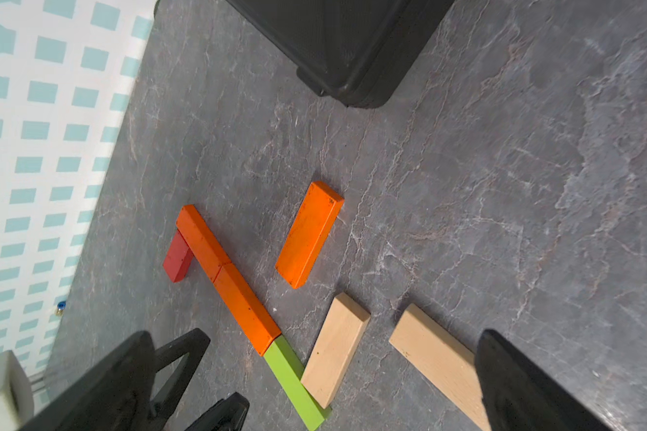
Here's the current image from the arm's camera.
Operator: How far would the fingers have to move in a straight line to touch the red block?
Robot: 14.1 in
